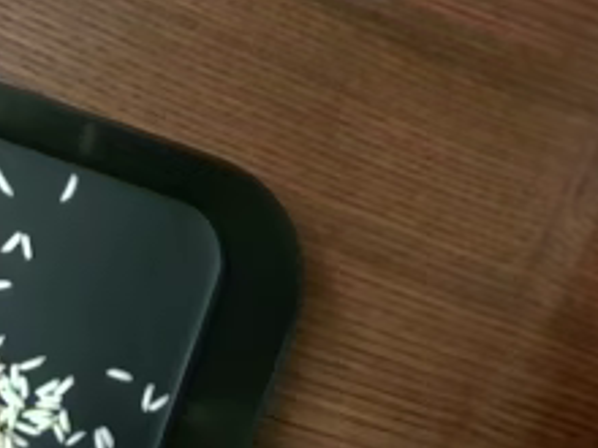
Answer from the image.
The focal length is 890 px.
From the viewpoint of this photo, the spot at [129, 346] is 20.9 cm away.
The spot at [460, 213] sits 23.1 cm from the camera.
Relative to the camera, the spot at [235, 74] sits at a depth of 21.5 cm.
